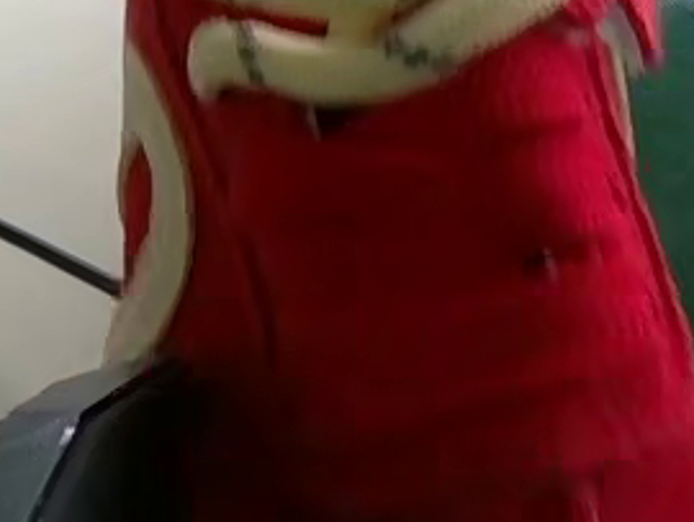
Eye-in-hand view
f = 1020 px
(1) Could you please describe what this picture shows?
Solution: A blurry close-up shows a large red, fabric-like surface with cream-coloured bands at the top and left, a dark object at the lower left, and a pale background on the left with green on the right.
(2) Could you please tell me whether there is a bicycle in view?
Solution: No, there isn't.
(3) how far apart the point at (440, 443) and point (302, 1)
A rough figure will do. Answer in a sentence.
Solution: Going straight from the point at (440, 443) to point (302, 1) covers 0.04 m.
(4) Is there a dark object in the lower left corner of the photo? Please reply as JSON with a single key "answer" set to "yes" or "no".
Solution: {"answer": "yes"}
